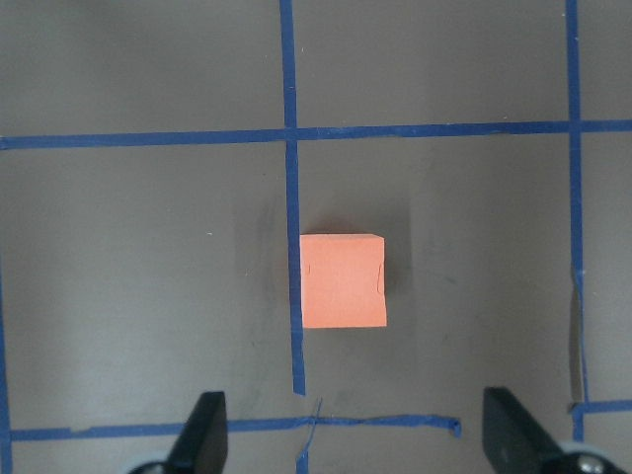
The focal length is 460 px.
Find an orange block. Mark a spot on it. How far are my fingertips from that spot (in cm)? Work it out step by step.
Where the fingertips would meet: pixel (352, 403), depth: about 16.0 cm
Orange block: pixel (341, 264), depth: about 32.0 cm
Ahead = object depth - fingertip depth = 32.0 - 16.0 = 16.0 cm
Right of the fingertips: about 0.4 cm
Down from the fingertips: about -4.0 cm
Total distance = sqrt(ahead^2 + right^2 + down^2) = sqrt(16.0^2 + 0.4^2 + (-4.0)^2) = 16.5 cm
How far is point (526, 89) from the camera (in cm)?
37.2
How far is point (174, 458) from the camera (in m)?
0.112
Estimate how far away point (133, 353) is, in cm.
37.4
